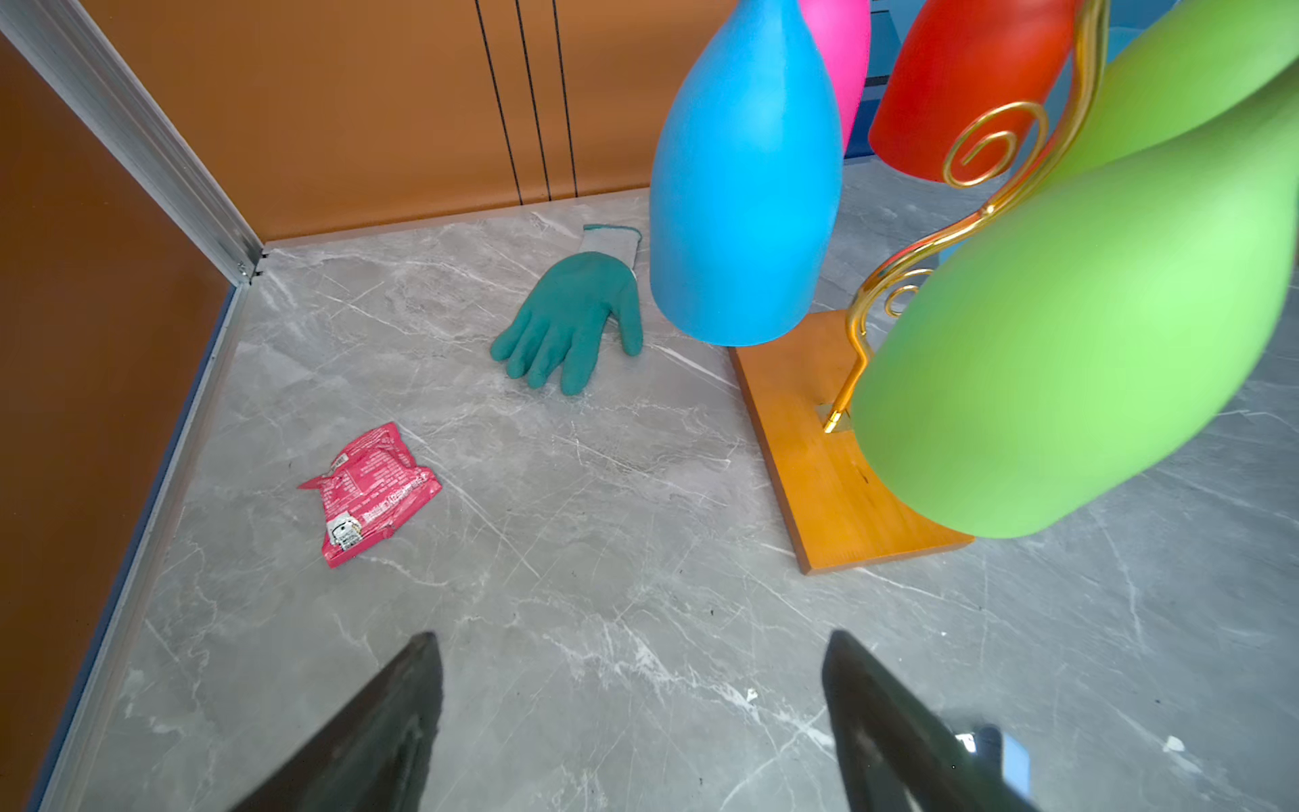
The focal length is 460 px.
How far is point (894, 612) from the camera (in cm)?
31.1
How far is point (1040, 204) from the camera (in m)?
0.121
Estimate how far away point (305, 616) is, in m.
0.316
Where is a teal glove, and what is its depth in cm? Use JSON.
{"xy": [584, 289], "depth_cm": 45.2}
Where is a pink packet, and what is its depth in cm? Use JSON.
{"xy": [376, 488], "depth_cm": 34.9}
